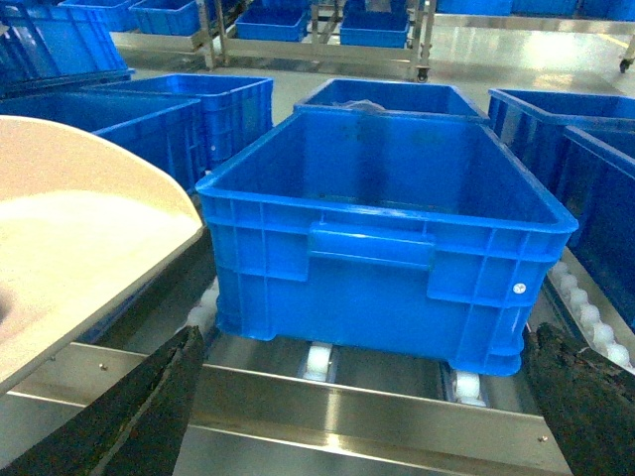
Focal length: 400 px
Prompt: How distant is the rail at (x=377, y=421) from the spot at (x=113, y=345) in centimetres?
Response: about 28.0 centimetres

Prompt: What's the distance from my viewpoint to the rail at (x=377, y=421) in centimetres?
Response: about 35.7 centimetres

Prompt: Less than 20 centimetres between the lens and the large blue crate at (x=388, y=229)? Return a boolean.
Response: false

